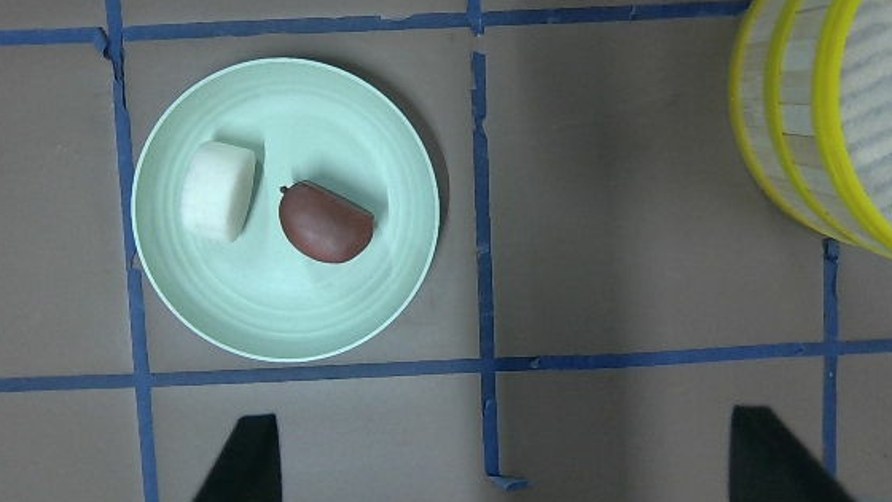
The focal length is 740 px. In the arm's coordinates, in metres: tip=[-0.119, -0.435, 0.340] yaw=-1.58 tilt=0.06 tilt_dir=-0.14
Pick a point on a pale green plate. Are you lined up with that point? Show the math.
Pale green plate: at (269, 303)
Going straight down, the gripper lands at: (460, 225)
Error right in the image ≈ -0.133 m
Error up in the image ≈ -0.051 m
Image right, in the arm's axes = (cos(yaw), sin(yaw)) = (cos(-1.58), sin(-1.58)) = (-0.009, -1.000)
Image up, in the arm's axes = (-sin(yaw), cos(yaw)) = (1.000, -0.009)
Move = error right × image right + error up × image up = -0.133 × (-0.009, -1.000) + (-0.051) × (1.000, -0.009) = (-0.050, 0.133) m
Target = tip + move = (-0.119, -0.435) + (-0.050, 0.133) = (-0.169, -0.302) m
Distance to move = √((-0.050)² + 0.133²) = 0.142 m
Lined up (within 0.02 m)? 0.142 ≥ 0.02, so no
